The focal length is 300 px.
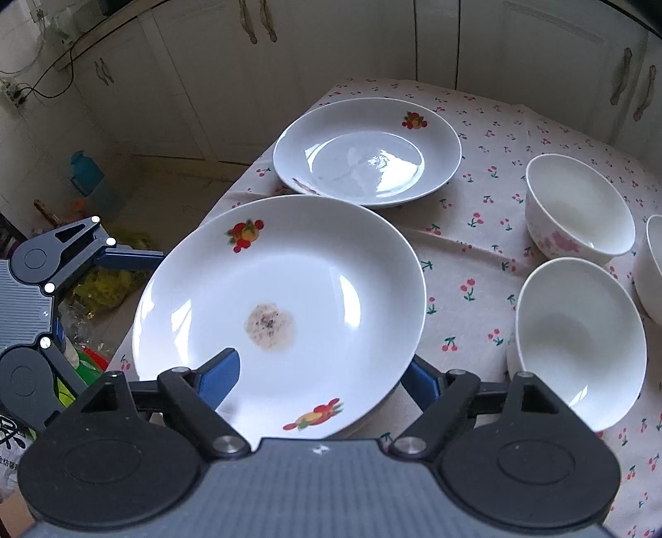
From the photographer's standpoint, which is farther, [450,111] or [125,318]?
[125,318]

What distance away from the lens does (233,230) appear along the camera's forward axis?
216mm

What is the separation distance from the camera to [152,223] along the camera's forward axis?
118.8 cm

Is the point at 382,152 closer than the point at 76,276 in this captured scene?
No

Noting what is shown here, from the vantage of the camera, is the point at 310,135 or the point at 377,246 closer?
the point at 377,246

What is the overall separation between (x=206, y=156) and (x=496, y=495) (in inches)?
51.93

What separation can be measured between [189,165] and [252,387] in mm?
1330

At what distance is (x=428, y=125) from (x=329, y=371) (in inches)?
10.86

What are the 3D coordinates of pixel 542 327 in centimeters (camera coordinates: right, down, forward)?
(16.3, 3.2, 18.2)

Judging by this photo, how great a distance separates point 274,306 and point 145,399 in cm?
12.1

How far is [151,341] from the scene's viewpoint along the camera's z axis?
16.6 cm

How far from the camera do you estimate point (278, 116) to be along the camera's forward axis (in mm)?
810

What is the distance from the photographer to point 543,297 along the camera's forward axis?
0.550 feet

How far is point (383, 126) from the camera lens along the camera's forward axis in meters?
0.32

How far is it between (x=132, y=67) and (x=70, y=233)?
1101mm

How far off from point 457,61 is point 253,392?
2.208 ft

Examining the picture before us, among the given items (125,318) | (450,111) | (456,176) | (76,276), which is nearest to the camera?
(76,276)

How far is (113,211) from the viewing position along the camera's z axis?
50.16 inches

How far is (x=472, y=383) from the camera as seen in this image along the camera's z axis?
0.08 m

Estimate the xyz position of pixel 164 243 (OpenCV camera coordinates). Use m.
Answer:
(-0.619, -0.160, 1.112)

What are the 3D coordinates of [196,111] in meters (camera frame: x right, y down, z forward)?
(-0.437, -0.609, 0.903)

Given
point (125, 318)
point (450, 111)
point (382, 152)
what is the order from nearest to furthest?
point (382, 152), point (450, 111), point (125, 318)

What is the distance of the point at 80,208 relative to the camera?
1.14 m
